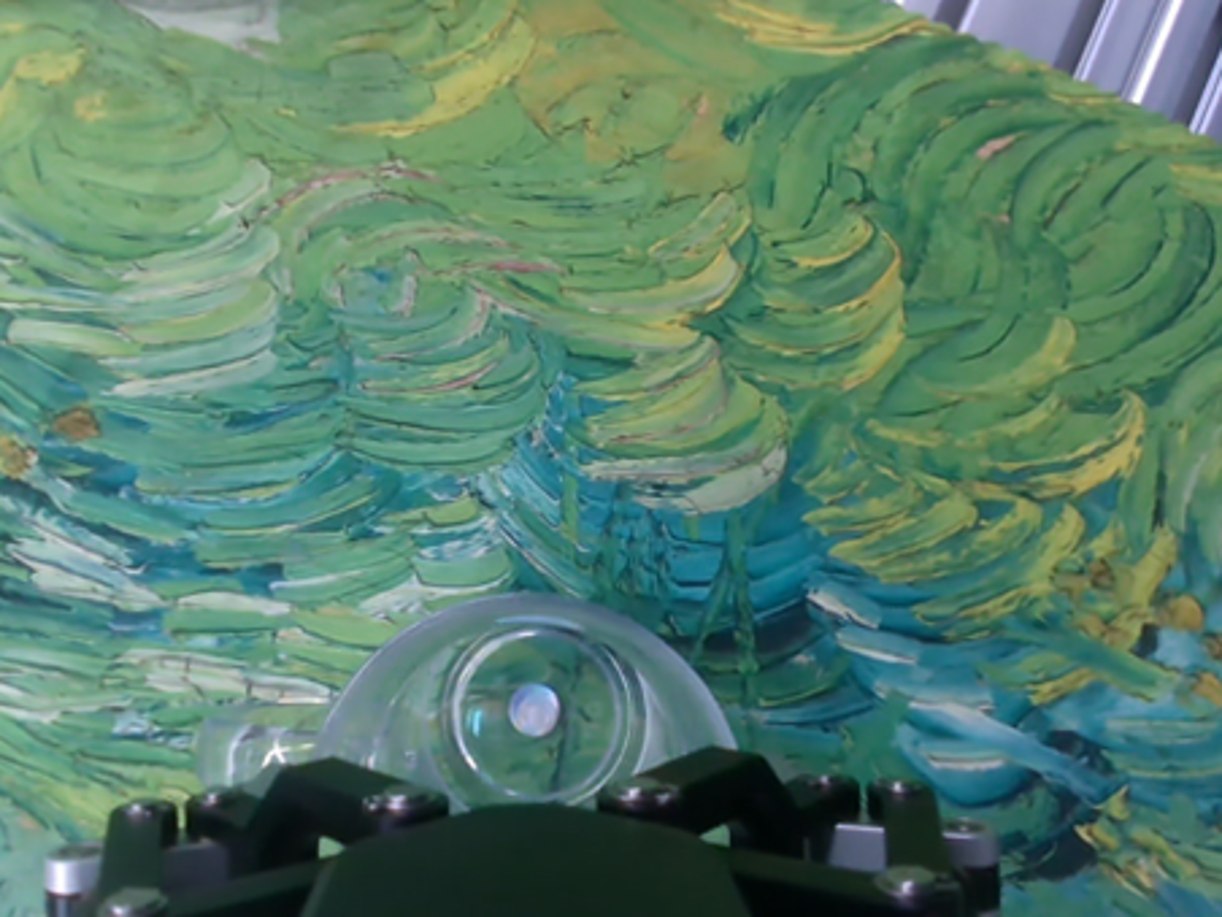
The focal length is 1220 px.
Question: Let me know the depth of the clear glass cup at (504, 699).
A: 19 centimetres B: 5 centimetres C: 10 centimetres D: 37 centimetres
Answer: D: 37 centimetres

